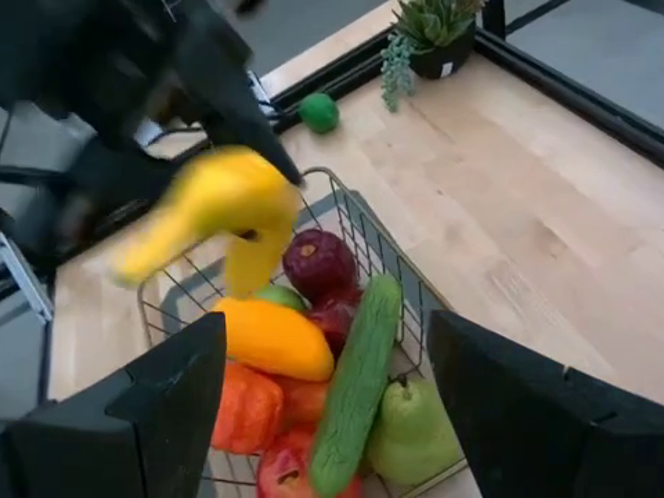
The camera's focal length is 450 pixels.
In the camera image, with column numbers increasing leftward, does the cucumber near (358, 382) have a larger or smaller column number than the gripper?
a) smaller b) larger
a)
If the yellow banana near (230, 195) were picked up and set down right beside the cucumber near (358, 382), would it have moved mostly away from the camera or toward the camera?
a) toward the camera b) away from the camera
b)
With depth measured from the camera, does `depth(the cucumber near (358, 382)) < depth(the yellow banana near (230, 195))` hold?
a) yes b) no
b)
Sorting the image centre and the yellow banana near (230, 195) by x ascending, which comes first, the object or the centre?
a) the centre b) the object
b)
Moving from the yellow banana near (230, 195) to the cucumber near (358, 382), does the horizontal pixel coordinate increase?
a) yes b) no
a)
